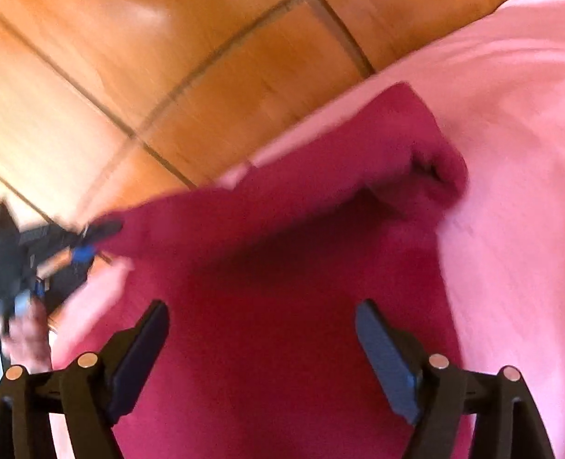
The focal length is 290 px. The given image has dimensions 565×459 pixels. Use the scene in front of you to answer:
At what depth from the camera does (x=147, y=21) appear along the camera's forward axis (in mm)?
309

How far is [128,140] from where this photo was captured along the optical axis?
0.457 meters

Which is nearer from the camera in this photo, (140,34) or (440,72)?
(440,72)

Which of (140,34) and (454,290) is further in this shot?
(140,34)

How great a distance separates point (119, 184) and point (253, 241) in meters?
0.437

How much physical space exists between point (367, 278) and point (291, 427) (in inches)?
3.93

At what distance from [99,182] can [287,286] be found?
528 mm

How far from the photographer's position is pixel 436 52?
290 mm

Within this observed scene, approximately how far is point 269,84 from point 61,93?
0.393 meters

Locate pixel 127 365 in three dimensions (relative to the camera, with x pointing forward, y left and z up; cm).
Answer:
(6.6, 4.4, -4.0)

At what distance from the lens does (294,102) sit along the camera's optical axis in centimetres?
43.2

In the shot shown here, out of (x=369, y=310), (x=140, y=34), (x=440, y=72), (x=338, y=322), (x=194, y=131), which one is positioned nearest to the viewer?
(x=369, y=310)

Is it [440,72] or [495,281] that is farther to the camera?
[440,72]

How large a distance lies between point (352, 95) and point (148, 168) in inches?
15.67

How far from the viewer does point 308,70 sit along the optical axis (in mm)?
391

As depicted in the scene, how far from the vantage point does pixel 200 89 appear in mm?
406

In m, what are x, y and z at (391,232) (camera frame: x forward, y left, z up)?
(0.178, -0.072, -0.002)

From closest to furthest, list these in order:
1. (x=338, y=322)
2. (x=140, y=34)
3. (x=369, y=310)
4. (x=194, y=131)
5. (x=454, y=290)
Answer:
(x=369, y=310) < (x=454, y=290) < (x=338, y=322) < (x=140, y=34) < (x=194, y=131)

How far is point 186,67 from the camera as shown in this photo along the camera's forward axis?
37.5 cm

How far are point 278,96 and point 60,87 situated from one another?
410 mm

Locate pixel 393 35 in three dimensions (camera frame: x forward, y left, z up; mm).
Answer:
(343, -181, 300)

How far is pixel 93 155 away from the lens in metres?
0.468

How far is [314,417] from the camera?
5.04 inches
